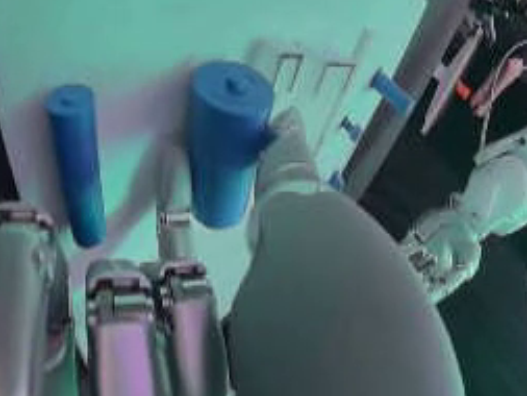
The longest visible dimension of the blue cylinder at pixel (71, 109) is 4.9 cm.
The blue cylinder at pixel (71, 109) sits 6.8 cm from the camera.
